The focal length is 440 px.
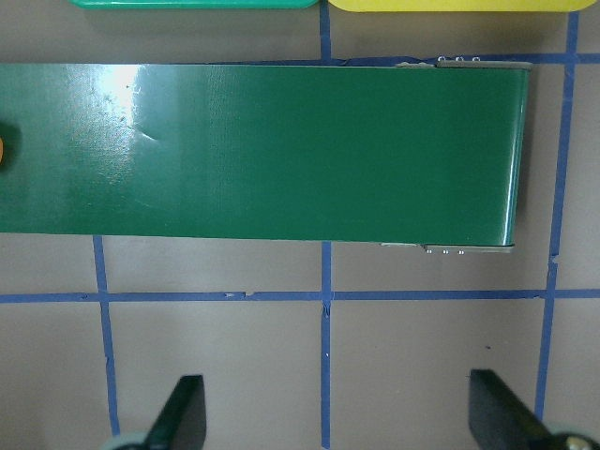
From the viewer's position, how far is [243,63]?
1.421ft

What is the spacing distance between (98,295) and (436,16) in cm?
45.6

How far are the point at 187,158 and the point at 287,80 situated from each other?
0.361 feet

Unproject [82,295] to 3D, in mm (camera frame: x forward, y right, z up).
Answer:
(485, -244, -79)

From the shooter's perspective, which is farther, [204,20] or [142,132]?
[204,20]

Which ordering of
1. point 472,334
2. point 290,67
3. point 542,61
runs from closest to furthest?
1. point 290,67
2. point 542,61
3. point 472,334

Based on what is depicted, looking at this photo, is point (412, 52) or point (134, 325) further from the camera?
point (134, 325)

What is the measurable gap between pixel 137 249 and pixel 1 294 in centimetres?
16.9

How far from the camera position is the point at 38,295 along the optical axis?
0.487 m

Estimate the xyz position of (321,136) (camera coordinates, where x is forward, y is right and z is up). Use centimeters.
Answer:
(37.7, 1.7, 7.7)

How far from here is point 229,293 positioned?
18.88 inches

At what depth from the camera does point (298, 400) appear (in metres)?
0.502

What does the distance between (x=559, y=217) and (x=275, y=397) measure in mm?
366

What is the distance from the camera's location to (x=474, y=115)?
370mm

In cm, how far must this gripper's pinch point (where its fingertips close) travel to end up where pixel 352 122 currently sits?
26.1

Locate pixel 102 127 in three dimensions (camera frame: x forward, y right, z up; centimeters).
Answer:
(38.2, -17.5, 8.6)

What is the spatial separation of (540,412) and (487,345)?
105 millimetres

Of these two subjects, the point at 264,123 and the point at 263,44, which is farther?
the point at 263,44

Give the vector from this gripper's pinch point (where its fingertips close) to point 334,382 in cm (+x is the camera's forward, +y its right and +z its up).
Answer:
(33.6, 2.5, -12.1)

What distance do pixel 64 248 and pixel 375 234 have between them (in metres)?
0.337

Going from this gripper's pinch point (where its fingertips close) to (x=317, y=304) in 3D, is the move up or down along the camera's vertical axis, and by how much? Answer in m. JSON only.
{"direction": "down", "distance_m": 0.029}

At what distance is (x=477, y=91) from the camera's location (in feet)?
1.201

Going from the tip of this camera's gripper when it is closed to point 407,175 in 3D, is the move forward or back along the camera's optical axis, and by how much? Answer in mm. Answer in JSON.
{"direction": "forward", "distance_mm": 221}

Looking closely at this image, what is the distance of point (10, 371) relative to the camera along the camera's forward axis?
1.664 feet

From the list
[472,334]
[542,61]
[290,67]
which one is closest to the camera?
[290,67]

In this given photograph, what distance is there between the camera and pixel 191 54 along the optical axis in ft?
1.421

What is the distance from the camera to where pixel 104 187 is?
15.37 inches
